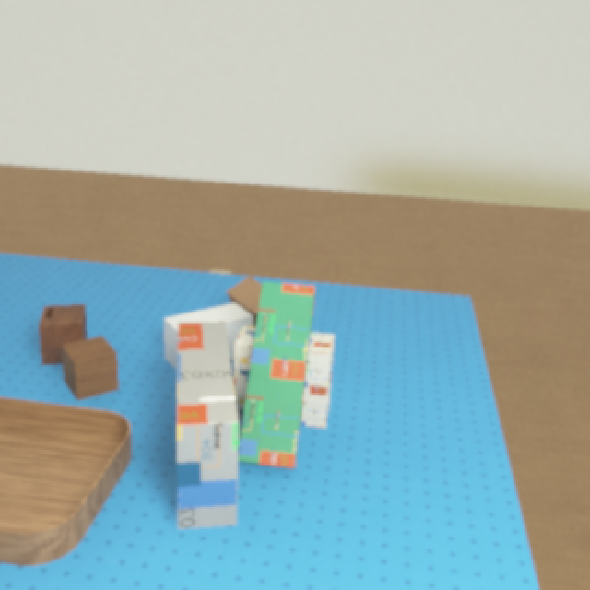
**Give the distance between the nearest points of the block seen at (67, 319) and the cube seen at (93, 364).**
0.03 m.

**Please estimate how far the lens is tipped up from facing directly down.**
67 deg.

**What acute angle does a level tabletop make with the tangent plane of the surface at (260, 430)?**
50 deg.

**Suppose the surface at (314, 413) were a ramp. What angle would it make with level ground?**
90 deg.

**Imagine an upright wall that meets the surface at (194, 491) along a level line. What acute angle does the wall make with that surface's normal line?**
90 deg.

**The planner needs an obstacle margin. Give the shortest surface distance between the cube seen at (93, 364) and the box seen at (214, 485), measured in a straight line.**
0.09 m.

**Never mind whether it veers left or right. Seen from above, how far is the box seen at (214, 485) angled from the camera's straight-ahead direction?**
9 deg.

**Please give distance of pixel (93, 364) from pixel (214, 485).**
0.28 m.

